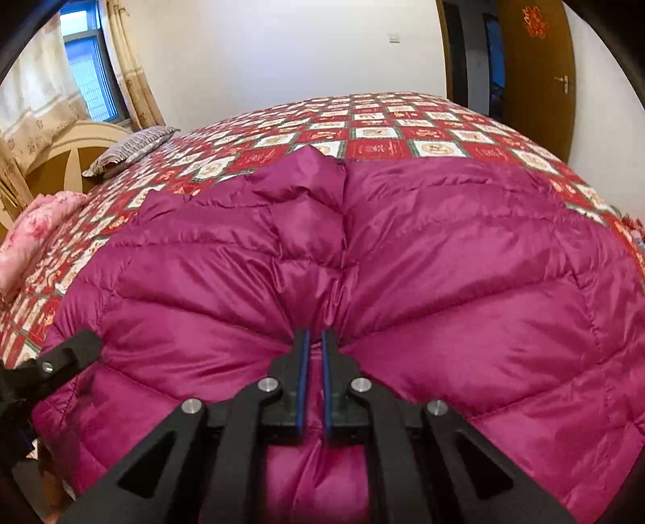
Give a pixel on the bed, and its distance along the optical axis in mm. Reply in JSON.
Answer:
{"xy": [403, 133], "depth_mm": 375}

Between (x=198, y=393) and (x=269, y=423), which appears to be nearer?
(x=269, y=423)

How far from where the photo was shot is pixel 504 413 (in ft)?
0.242

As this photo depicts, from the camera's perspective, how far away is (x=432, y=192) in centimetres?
14.7

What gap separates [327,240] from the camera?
14.8 cm

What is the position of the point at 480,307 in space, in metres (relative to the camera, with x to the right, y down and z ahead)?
(0.084, 0.016, 0.104)

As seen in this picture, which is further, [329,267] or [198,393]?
[329,267]

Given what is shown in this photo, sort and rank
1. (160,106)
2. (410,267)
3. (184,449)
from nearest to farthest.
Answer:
1. (184,449)
2. (410,267)
3. (160,106)

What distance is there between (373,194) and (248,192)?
9.3cm

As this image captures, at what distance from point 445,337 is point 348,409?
5.8 centimetres

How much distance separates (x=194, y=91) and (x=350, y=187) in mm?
2367

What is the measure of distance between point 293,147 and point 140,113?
71.82 inches

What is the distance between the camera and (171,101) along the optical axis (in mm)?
1484

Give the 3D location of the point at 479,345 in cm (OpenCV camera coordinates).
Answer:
(7.6, 3.3, 9.3)

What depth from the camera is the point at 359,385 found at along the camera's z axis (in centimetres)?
7.8

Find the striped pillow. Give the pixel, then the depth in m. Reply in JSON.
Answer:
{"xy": [129, 149], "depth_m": 0.950}

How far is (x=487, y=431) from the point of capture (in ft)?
0.231

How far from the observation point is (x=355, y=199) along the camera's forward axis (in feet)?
0.557

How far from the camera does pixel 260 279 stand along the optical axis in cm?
13.1
